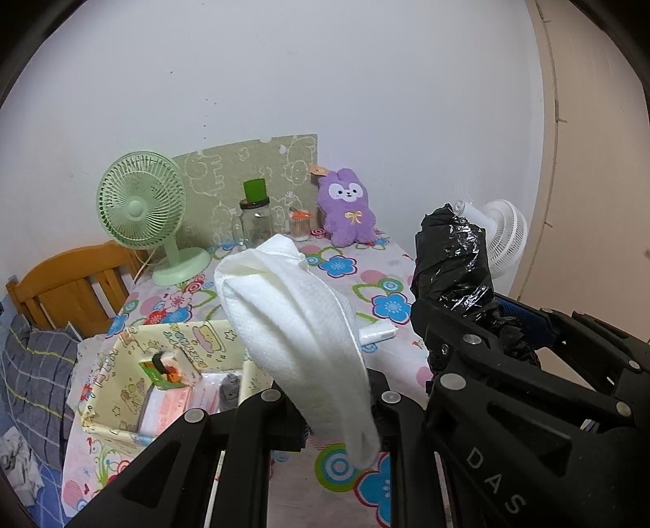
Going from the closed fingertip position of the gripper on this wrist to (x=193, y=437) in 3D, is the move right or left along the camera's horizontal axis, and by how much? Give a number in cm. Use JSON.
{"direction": "left", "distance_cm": 3.7}

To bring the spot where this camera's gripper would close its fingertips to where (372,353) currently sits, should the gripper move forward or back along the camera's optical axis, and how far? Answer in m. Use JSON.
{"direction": "forward", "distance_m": 0.208}

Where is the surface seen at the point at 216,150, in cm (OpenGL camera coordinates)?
(-29.2, 35.1, -54.2)

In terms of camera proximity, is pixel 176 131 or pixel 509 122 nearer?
pixel 176 131

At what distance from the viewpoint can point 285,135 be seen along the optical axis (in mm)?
570

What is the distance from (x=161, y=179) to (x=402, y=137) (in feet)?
2.15

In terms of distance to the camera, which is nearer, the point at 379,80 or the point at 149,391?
the point at 149,391

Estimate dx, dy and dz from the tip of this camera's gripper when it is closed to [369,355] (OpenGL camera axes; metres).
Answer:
(0.058, -0.065, -0.205)

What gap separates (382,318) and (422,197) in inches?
21.76

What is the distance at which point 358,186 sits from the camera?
0.62m

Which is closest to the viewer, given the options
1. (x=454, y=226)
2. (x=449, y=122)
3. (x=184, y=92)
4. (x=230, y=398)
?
(x=454, y=226)

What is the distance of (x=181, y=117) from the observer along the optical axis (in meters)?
0.46

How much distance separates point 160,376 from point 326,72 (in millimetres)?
754

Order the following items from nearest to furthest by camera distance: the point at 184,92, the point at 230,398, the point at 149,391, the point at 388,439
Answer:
the point at 388,439 < the point at 230,398 < the point at 149,391 < the point at 184,92

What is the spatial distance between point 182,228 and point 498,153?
1.16m

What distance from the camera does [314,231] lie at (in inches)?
27.89

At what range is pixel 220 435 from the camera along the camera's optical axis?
0.205ft

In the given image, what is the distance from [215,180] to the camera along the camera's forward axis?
0.58 meters

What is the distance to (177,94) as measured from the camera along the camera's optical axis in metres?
0.42

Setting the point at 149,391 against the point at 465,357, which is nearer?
the point at 465,357

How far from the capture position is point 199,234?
65.0 centimetres

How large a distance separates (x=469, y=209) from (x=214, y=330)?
2.389ft

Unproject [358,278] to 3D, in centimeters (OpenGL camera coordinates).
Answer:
(6.1, 1.0, -49.5)

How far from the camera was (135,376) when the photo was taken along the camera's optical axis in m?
0.24

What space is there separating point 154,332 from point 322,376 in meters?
0.28

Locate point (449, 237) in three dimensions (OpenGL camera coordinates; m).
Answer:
(0.062, 0.023, -0.115)

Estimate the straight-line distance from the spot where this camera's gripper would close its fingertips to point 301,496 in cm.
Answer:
18.4
